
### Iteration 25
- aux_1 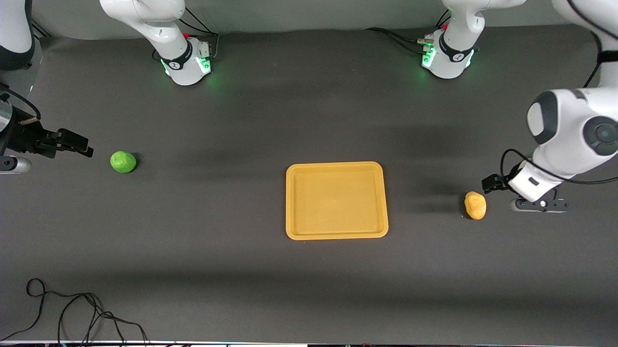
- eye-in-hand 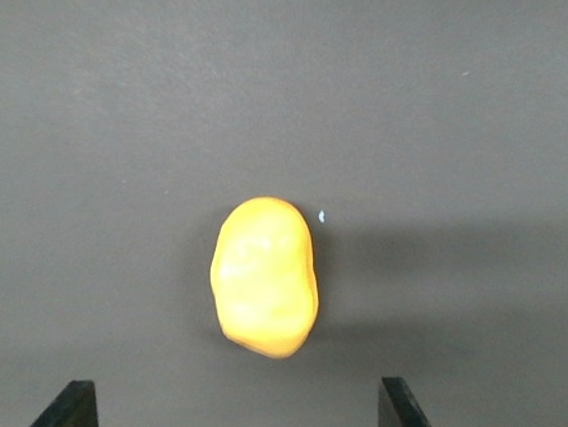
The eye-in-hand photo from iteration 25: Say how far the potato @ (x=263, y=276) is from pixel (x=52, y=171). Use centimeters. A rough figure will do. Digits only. 16
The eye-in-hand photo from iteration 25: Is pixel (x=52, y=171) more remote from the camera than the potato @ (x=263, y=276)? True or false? True.

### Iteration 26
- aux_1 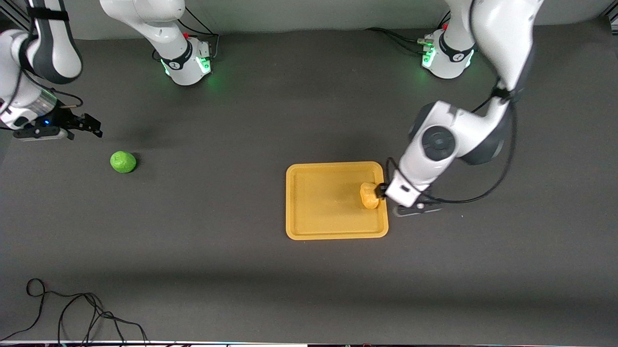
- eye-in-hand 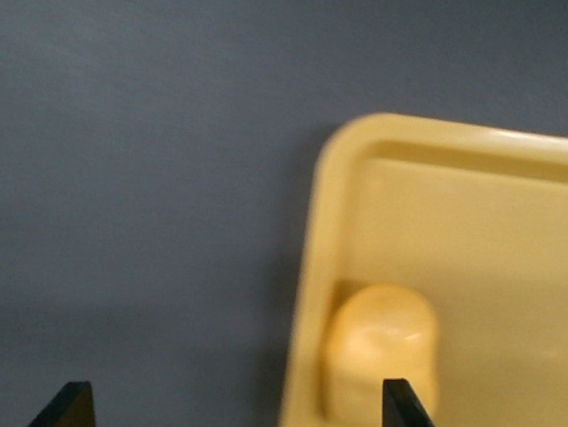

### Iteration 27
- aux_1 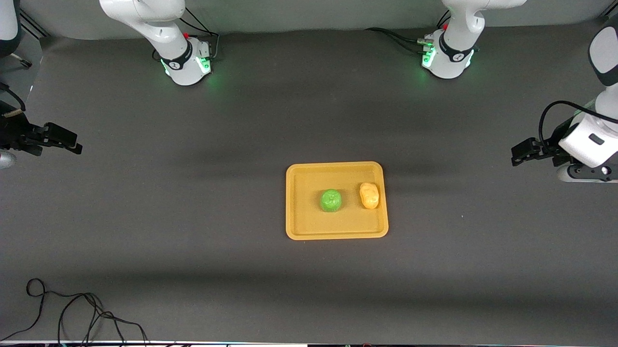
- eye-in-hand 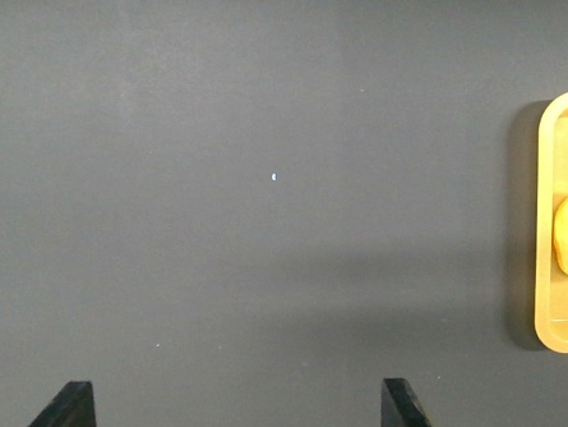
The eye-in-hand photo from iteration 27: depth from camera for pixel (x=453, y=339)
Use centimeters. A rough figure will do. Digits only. 54
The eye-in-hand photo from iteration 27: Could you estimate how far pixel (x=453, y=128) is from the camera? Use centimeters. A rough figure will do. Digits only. 51
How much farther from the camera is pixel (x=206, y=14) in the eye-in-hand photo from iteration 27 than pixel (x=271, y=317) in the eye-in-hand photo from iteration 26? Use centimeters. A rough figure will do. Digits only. 17
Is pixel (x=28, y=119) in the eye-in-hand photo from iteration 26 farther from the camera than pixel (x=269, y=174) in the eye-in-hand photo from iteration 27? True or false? False.
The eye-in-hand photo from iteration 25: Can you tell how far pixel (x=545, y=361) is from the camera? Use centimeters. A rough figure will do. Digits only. 33
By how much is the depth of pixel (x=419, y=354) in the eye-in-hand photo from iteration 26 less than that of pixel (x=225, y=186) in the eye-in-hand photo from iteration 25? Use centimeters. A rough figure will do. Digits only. 5
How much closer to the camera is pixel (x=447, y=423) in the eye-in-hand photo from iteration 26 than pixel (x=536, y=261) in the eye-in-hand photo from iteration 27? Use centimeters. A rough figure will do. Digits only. 18
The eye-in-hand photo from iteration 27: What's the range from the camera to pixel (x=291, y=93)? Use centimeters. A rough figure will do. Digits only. 50
